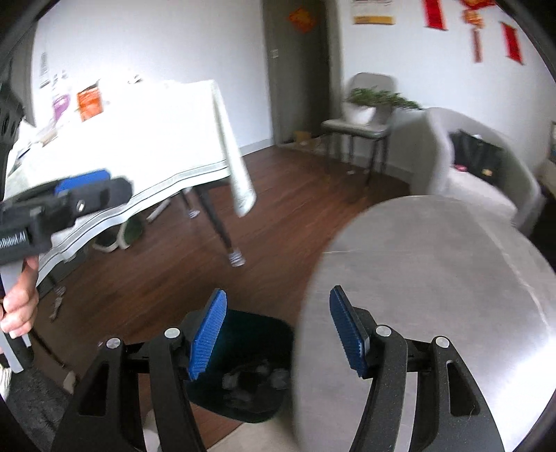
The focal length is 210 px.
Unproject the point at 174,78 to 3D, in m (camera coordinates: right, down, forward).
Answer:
(-0.819, -1.244, 1.223)

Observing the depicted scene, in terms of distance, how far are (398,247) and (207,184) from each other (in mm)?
1512

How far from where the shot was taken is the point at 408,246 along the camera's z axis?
0.689 feet

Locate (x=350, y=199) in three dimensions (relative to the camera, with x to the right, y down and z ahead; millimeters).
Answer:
(455, -216, 1271)

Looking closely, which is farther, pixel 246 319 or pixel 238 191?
pixel 238 191

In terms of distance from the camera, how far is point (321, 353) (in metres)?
0.135

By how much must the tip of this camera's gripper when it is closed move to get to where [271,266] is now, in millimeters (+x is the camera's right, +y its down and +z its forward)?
(-26, 101, 773)

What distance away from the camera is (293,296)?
0.778 meters

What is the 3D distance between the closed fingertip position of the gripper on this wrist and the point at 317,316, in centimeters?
5.2

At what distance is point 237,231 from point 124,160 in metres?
0.752

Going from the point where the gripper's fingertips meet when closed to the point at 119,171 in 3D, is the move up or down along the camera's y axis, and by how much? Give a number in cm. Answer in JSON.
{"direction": "up", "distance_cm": 18.6}

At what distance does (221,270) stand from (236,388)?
52.0 cm

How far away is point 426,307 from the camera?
149 millimetres

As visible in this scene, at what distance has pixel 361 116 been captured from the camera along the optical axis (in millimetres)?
1147

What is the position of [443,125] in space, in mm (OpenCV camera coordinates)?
(973, -636, 836)

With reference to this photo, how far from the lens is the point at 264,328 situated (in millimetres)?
441

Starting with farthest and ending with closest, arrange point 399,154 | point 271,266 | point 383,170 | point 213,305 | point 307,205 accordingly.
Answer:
point 383,170, point 399,154, point 307,205, point 271,266, point 213,305

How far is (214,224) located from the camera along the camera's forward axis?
2.547 feet

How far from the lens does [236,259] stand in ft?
2.930

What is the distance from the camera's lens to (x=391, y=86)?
42.00 inches

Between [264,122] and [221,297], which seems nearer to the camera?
[221,297]

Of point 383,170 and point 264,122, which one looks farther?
point 264,122

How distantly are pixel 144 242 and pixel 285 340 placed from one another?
1.052m

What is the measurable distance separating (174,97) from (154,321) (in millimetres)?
782

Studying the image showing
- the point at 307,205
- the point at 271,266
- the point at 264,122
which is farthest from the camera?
the point at 264,122

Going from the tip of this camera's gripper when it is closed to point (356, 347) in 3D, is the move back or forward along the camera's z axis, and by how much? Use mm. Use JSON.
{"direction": "back", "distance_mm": 59}

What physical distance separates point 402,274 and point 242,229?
0.986 m
